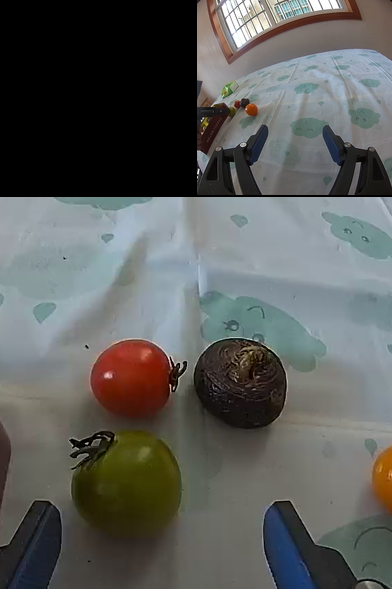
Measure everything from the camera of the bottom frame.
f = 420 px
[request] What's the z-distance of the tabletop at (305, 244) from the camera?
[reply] 9.6 inches.
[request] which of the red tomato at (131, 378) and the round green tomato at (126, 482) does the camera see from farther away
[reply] The red tomato.
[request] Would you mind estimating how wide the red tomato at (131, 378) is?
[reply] 1.2 inches.
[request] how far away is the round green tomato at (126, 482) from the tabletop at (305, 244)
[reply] 7.8 inches.
